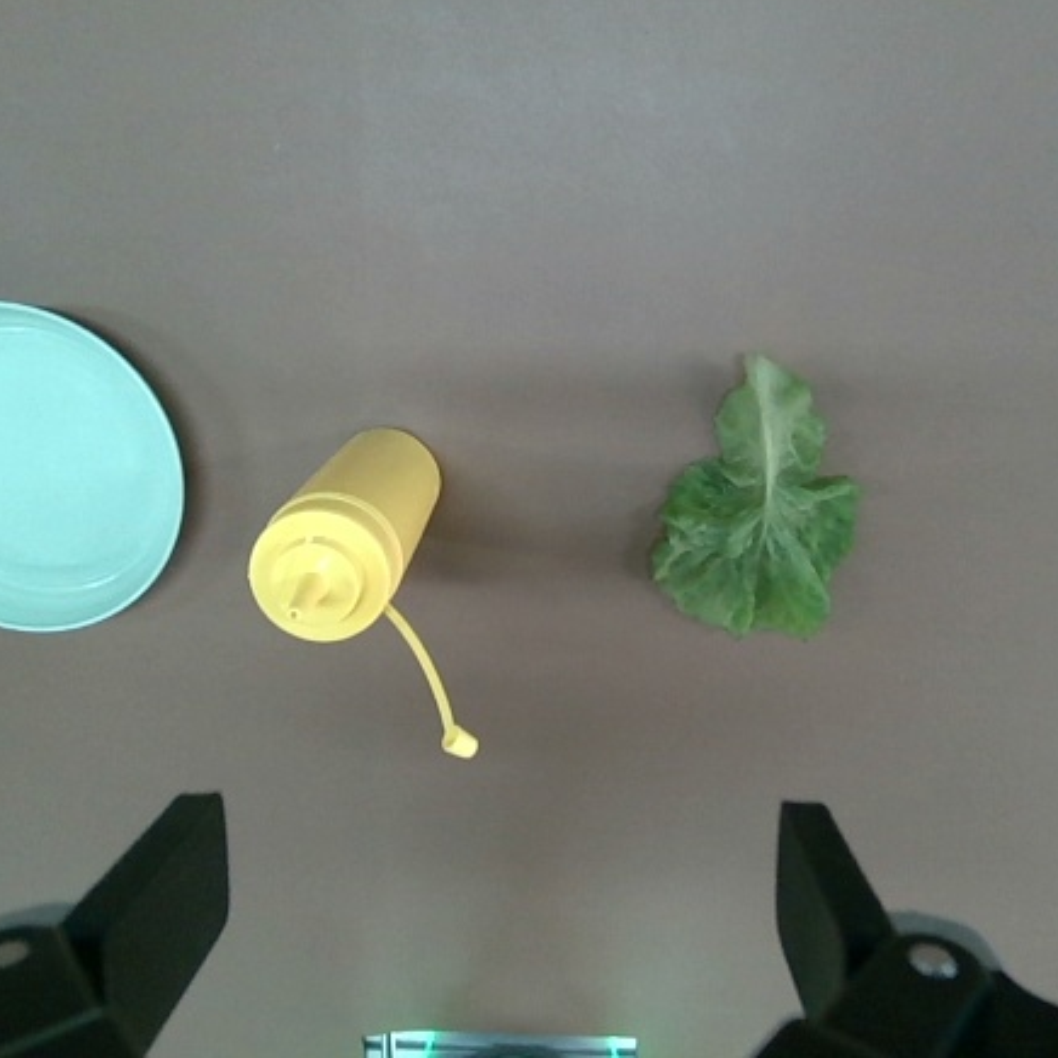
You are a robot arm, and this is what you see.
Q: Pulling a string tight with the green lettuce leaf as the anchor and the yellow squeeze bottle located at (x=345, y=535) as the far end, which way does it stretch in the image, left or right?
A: left
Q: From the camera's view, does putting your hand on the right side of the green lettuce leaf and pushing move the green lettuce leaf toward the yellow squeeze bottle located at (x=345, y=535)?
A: yes
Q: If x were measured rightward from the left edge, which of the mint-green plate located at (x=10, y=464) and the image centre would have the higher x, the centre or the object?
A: the centre
